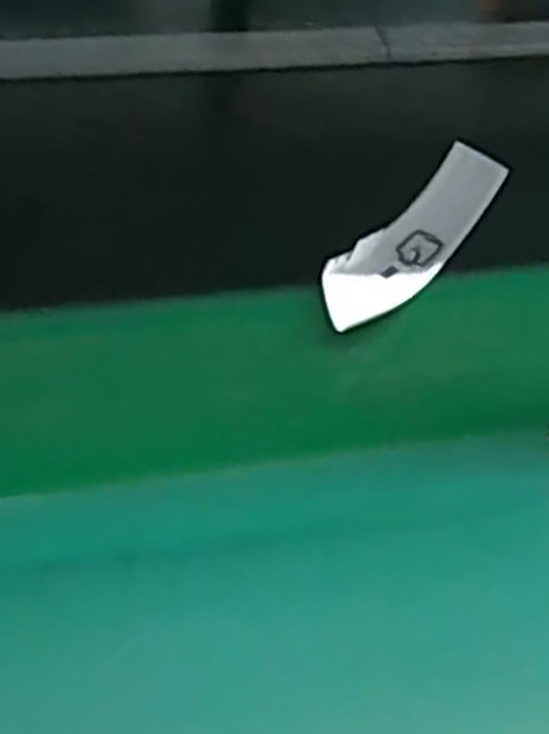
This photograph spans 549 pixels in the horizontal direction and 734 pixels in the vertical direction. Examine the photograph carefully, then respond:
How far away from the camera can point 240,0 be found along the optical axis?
118.3 cm

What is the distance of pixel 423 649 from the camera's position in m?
0.417

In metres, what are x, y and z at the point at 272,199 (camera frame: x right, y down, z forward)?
(-0.004, -0.191, 1.064)

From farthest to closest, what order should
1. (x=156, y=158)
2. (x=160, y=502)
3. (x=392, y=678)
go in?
(x=156, y=158), (x=160, y=502), (x=392, y=678)

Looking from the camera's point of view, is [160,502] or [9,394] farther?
[9,394]

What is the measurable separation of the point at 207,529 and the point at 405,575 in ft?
0.312

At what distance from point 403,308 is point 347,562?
0.656ft

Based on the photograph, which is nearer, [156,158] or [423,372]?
[423,372]

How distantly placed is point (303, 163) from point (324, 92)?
81mm

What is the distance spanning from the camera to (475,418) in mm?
529

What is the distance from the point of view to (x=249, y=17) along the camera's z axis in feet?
3.903

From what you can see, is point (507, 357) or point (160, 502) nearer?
point (160, 502)

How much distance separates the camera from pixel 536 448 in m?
0.515

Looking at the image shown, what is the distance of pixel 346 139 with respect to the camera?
103.9cm

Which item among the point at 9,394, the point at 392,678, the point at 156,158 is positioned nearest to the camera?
the point at 392,678

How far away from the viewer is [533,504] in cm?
48.4

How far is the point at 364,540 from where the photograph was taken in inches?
17.53

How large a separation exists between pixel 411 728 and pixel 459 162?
1.241 ft

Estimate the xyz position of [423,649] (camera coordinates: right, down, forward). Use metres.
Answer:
(0.066, 0.126, 0.417)

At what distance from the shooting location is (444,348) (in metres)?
0.565

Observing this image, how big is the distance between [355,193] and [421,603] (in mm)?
706

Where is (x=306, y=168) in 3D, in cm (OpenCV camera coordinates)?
(3.5, -22.4, 105.3)

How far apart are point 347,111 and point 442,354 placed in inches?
21.25
